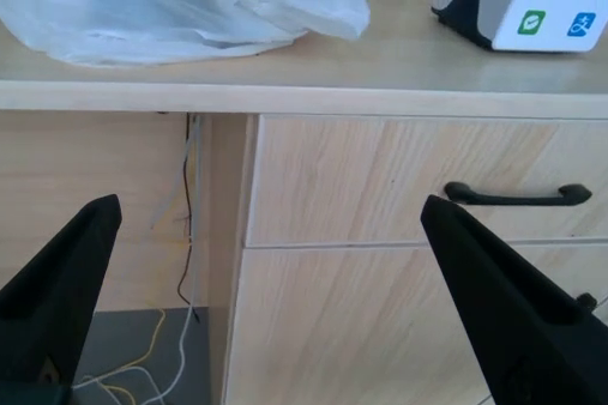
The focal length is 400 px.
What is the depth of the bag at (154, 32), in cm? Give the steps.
True size ≈ 21.6 cm
Endpoints: (12, 32), (361, 32)
Size in the image = 361 - 12 = 349 px
Depth = focal length × true size / size in the image = 400 × 21.6 / 349 = 24.8 cm
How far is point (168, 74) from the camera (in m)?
0.247
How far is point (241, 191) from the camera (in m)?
0.305
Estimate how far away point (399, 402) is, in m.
0.635
